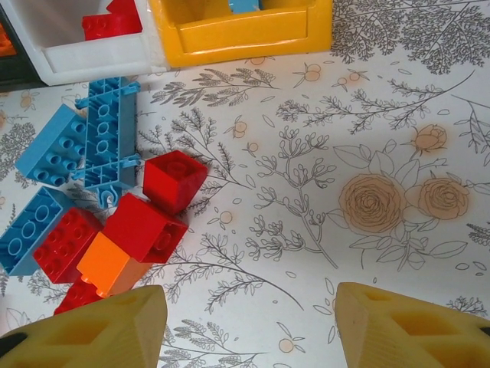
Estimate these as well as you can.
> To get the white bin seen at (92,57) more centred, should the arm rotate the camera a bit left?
yes
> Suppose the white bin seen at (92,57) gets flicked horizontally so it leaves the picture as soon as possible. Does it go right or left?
left
